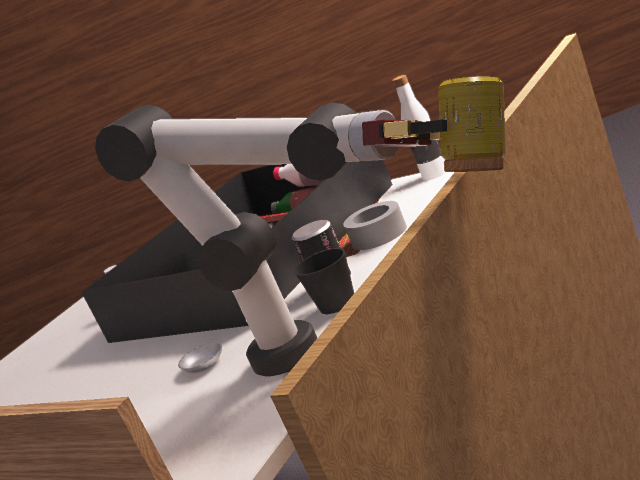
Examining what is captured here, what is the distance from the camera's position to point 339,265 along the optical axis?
4.534ft

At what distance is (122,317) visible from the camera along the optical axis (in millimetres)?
1659

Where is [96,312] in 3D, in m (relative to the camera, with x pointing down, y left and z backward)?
(0.144, 0.444, -1.689)

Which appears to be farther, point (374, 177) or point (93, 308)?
point (374, 177)

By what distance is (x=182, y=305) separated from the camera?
5.125ft

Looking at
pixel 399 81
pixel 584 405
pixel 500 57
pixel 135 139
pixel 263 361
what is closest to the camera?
pixel 135 139

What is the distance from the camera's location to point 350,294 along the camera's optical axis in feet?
4.627

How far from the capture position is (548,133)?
1.432m

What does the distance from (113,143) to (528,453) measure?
71.8 cm

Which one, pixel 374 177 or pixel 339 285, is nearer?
pixel 339 285

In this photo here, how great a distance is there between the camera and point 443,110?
3.403 feet

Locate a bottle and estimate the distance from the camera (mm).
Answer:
(414, 111), 1826 mm

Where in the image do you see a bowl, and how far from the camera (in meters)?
(201, 357), 1.443 meters

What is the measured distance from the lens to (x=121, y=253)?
4.302 meters

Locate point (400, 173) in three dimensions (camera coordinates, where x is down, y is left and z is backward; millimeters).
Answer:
(-331, -400, -4231)

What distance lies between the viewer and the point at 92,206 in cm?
422.0

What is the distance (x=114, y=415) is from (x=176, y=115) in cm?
334.1

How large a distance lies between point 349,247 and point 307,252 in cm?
20.6

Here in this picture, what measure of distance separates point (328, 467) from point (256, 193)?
4.615ft
